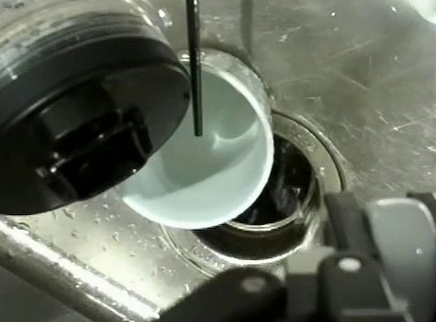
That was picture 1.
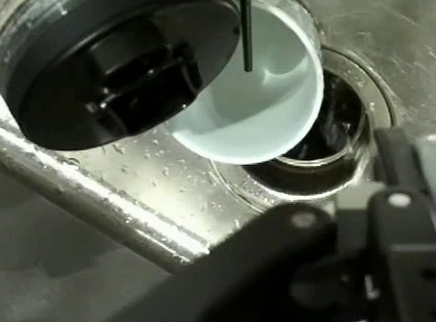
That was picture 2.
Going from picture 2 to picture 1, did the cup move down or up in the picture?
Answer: Down
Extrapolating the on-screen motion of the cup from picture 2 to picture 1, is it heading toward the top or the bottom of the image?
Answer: The bottom
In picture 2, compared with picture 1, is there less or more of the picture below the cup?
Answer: More
